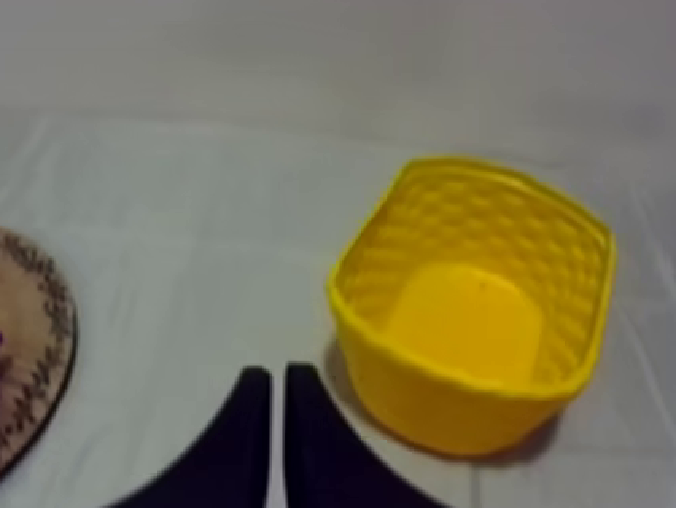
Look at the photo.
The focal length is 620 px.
Depth comparison of the basket at pixel (465, 172) and the surface at (159, 16): the farther is the surface at (159, 16).
Seen from the camera, of the surface at (322, 31) and the surface at (170, 392) the further one is the surface at (322, 31).
A straight line from the surface at (390, 304) to the basket at pixel (465, 172) would be 4.9 inches long.
